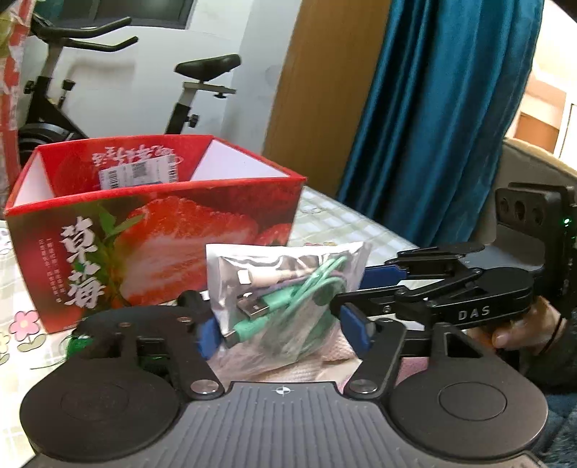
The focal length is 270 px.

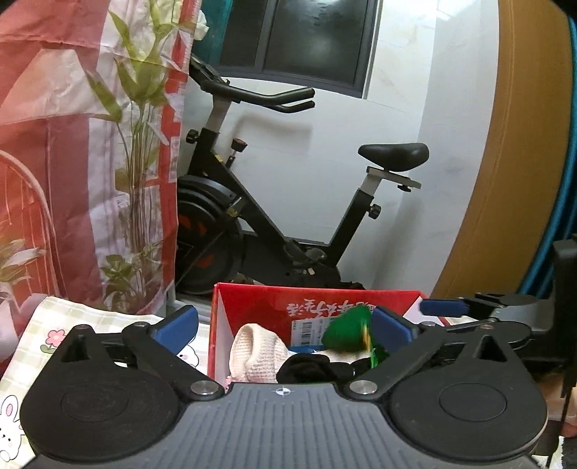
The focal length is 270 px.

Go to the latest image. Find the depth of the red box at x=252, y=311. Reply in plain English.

That's 34 cm.

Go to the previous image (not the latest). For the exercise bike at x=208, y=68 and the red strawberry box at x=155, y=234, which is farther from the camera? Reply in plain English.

The farther one is the exercise bike.

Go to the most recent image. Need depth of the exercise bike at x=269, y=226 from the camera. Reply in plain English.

Maybe 99 cm.

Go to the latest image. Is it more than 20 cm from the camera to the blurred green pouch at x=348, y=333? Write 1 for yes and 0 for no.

1

